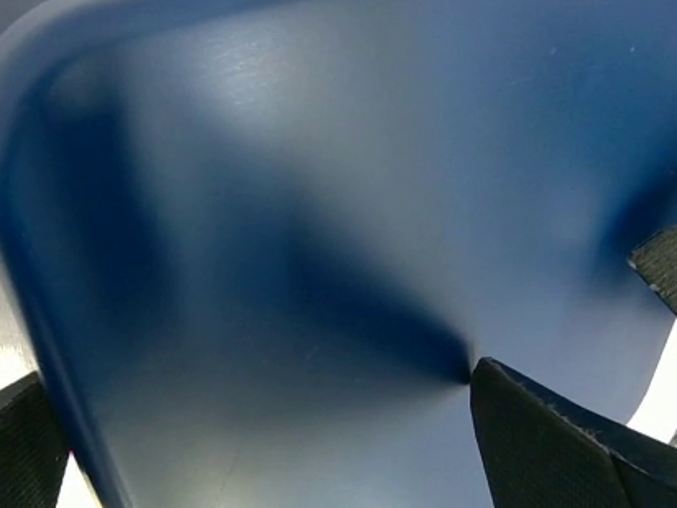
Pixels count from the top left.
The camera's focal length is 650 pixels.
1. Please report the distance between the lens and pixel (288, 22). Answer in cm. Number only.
8.4
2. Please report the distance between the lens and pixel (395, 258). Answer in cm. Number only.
11.6
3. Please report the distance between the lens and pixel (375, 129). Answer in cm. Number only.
10.0
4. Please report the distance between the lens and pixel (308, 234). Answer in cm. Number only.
10.1
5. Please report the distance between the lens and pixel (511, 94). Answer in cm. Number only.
11.6
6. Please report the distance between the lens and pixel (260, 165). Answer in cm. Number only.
9.0
